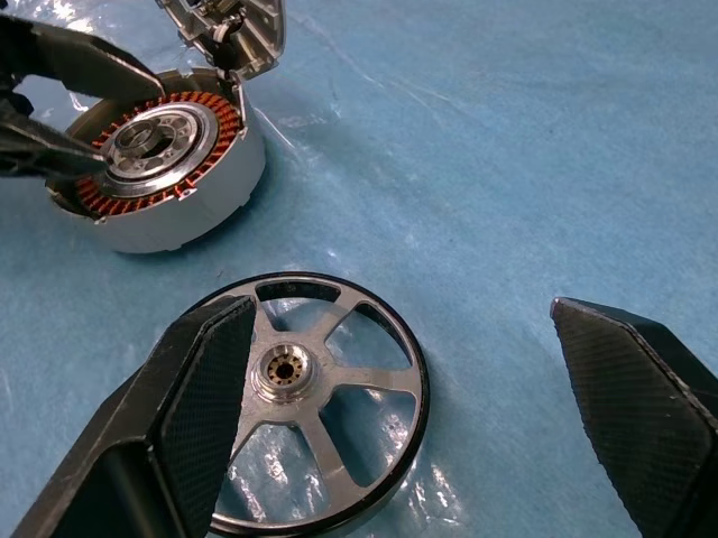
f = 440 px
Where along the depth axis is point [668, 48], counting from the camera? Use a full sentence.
The depth at point [668, 48] is 0.206 m.
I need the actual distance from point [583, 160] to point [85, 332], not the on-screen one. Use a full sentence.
The Euclidean distance from point [583, 160] to point [85, 332] measures 0.214 m.
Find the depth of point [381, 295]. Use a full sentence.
From where the picture was taken, point [381, 295] is about 0.162 m away.
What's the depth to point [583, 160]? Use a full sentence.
From the lens, point [583, 160] is about 0.180 m away.
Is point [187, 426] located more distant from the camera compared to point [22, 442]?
nope
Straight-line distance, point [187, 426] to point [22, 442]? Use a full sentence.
A straight line from point [187, 426] to point [22, 442] would be 0.135 m long.
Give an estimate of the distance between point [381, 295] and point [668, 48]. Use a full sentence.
Point [381, 295] and point [668, 48] sit about 0.184 m from each other.
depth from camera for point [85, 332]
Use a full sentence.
The distance between the lens and point [85, 332] is 0.178 m.
